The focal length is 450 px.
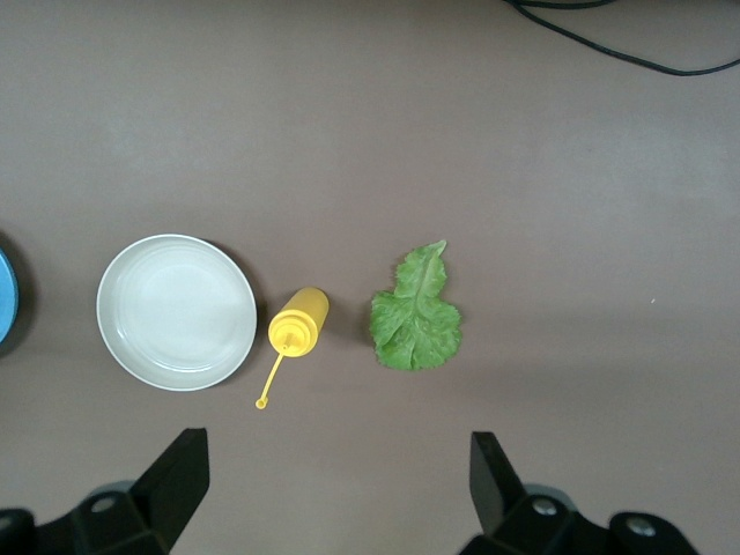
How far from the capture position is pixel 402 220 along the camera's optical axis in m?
0.554

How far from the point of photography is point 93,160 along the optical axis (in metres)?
0.545

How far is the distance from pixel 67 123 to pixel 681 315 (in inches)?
31.65

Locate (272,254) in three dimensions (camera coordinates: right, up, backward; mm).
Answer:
(-126, 31, -562)

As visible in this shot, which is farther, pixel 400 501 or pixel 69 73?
pixel 400 501

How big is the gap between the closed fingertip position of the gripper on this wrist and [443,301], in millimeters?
404

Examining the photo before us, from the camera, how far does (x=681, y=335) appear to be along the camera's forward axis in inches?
22.61

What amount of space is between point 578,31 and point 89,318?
2.295ft

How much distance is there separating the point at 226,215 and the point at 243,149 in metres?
0.083

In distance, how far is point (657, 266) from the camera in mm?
560

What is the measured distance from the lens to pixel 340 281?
1.860 ft

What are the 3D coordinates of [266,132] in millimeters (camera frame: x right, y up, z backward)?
(-128, 177, -537)

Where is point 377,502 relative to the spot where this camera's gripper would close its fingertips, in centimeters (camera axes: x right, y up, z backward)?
(1.7, -24.8, -45.1)

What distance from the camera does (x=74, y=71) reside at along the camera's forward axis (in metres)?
0.528

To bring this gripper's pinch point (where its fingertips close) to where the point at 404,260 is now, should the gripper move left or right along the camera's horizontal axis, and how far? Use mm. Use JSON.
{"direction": "right", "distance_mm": 49}

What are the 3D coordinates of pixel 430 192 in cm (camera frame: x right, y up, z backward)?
(7.1, 10.6, -54.8)

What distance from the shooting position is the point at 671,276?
0.562 m

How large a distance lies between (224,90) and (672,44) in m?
0.528

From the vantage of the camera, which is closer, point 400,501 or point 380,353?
point 380,353

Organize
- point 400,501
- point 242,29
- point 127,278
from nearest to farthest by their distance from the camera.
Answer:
point 242,29, point 127,278, point 400,501

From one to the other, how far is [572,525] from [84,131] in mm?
637

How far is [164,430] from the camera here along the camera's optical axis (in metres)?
0.601

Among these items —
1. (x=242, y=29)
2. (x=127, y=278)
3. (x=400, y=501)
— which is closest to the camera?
(x=242, y=29)

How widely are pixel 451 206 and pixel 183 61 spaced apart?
14.29 inches

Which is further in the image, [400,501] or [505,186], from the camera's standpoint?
[400,501]

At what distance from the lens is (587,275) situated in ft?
1.847

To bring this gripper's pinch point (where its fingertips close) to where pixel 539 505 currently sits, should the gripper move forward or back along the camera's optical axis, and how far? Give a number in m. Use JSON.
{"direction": "back", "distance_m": 0.060}
